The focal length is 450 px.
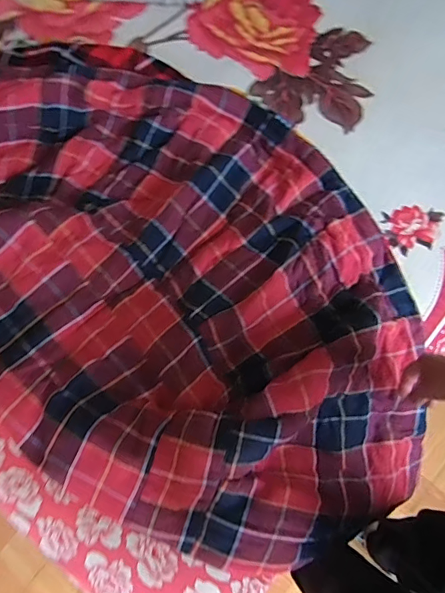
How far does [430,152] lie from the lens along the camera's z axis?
93.9 cm

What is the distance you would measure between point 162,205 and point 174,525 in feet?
1.75

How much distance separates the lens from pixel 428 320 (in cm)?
83.1

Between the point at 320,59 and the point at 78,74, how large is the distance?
50.1 cm

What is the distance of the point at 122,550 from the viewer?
66.7 centimetres

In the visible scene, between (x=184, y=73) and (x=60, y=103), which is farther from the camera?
(x=184, y=73)

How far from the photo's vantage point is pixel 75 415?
67.1cm

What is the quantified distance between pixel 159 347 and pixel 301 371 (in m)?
0.23

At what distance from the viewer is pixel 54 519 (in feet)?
2.24

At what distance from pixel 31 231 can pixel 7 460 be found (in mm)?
401

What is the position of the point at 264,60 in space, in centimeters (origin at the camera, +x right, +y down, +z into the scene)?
(7.2, -49.0, 100.1)

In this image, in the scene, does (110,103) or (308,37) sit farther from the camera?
(308,37)

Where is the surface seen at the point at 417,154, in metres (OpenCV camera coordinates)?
(0.351, -0.262, 0.937)

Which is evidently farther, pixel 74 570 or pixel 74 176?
pixel 74 176

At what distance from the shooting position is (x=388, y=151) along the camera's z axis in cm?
92.9

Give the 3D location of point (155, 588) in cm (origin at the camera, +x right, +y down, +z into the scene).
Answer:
(-11.0, 45.4, 65.1)

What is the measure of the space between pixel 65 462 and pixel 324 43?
38.45 inches

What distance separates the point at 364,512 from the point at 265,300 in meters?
0.36

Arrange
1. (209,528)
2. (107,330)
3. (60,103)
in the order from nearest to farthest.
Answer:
(209,528)
(107,330)
(60,103)

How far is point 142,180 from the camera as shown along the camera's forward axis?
2.801ft

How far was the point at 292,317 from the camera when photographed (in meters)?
0.76

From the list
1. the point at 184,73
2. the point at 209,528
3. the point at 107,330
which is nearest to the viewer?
the point at 209,528

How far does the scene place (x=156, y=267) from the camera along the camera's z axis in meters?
0.79
